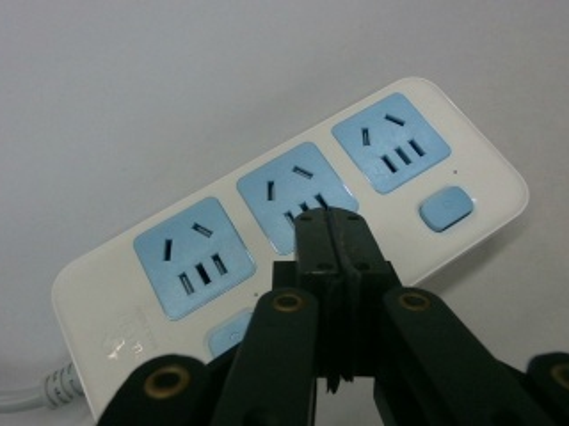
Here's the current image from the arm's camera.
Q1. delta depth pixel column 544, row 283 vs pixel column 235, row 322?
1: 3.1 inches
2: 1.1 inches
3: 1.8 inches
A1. 2

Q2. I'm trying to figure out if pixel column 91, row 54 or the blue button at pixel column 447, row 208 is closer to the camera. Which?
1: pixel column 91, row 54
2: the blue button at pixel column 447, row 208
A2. 2

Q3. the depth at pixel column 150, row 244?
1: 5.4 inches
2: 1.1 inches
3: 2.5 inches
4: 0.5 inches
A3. 1

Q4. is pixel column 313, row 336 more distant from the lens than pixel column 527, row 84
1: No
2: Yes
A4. 1

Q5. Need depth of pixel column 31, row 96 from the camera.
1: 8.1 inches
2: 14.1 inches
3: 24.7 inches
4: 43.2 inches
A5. 1

